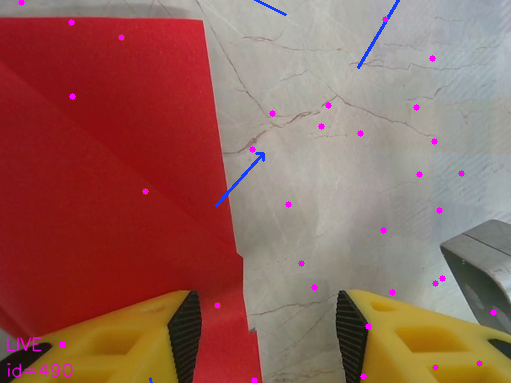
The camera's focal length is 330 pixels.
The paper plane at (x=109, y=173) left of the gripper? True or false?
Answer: true
